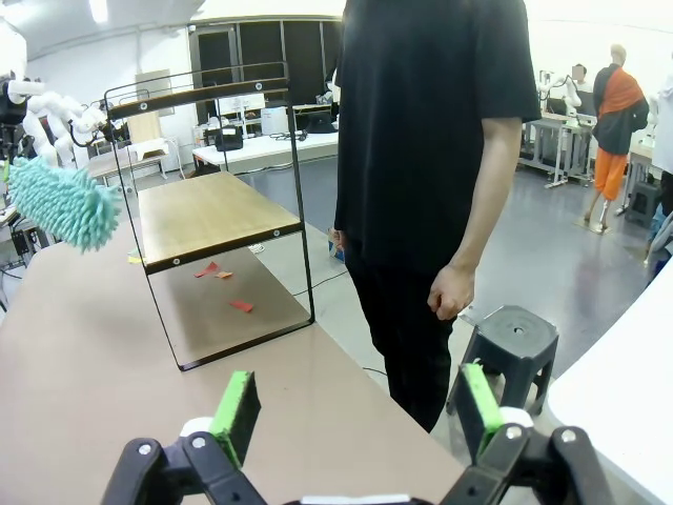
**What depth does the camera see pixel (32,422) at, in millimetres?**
365 mm

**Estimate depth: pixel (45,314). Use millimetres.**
608 mm

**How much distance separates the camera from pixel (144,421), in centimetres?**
39.3 cm

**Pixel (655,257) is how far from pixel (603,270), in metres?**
0.824 m

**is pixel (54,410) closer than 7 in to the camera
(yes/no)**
no

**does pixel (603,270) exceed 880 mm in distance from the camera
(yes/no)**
yes

